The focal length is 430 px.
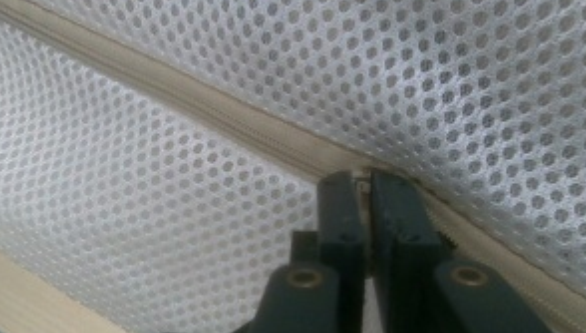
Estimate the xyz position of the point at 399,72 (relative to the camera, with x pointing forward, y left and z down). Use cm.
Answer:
(8.3, -2.1, -1.8)

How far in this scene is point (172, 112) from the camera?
10.7 cm

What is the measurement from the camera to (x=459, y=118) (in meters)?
0.082

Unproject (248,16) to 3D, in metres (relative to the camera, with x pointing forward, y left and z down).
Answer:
(0.091, 0.009, -0.031)

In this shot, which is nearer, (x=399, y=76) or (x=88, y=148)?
(x=399, y=76)

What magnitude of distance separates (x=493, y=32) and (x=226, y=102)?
5.8 cm

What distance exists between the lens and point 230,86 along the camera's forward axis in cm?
10.0

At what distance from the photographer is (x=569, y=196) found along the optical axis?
0.078 metres

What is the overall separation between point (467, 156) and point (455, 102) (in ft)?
0.036

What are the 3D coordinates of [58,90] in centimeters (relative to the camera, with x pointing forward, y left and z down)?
(12.3, 6.4, -2.1)

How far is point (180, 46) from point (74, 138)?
0.042 metres

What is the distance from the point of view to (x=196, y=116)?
0.105 meters

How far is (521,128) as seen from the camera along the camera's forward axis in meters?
0.079

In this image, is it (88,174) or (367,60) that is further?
(88,174)

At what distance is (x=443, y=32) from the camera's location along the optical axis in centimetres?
7.9

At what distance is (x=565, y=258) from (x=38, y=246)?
0.130 m

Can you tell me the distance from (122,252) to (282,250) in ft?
0.140

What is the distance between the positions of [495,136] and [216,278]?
0.071 meters

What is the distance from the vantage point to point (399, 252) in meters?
0.069

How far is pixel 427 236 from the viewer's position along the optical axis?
0.230ft
